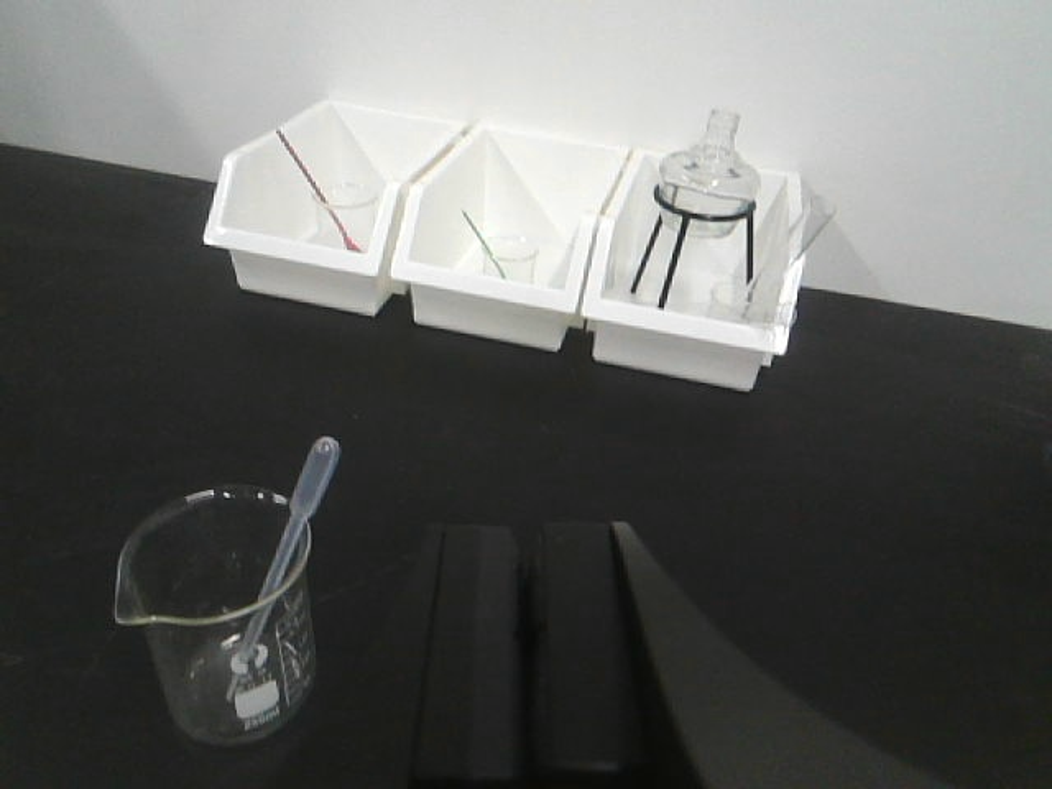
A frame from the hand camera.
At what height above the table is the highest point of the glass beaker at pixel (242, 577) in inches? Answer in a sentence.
Its top is 3.7 inches up.
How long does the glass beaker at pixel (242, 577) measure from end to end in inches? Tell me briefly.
Approximately 4.4 inches.
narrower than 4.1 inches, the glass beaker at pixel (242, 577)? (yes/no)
yes
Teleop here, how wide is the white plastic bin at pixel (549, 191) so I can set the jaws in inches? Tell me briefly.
Just about 5.9 inches.
